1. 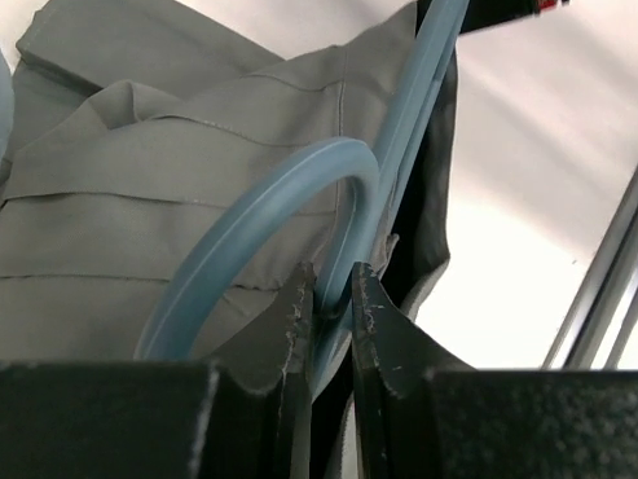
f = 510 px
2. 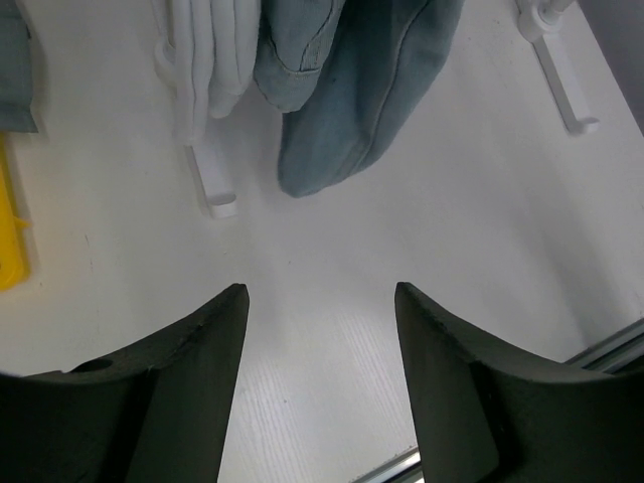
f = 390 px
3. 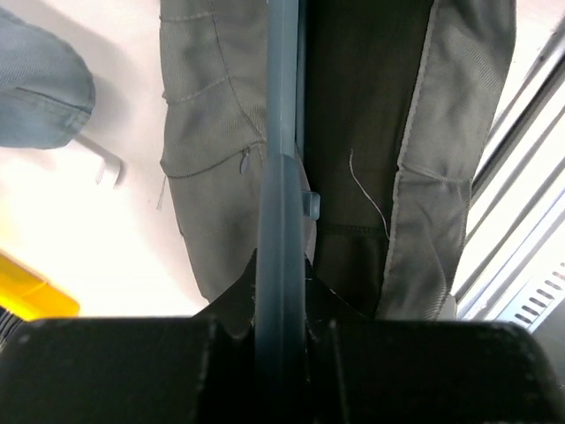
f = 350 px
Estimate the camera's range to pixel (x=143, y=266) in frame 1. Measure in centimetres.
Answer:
28 centimeters
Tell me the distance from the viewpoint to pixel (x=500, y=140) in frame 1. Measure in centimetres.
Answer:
40 centimeters
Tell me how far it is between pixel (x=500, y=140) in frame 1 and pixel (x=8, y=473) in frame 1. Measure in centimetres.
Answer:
41 centimeters
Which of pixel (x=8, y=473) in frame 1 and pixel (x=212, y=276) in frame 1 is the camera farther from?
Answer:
Pixel (x=212, y=276) in frame 1
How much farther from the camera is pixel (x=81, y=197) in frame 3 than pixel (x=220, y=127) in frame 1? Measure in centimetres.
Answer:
10 centimeters
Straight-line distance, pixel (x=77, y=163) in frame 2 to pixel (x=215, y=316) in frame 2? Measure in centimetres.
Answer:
38 centimeters
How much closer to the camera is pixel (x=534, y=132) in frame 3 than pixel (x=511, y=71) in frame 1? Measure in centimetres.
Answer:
11 centimeters
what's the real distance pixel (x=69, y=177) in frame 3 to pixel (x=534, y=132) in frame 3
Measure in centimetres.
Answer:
49 centimeters
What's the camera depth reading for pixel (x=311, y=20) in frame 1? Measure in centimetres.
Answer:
39 centimeters
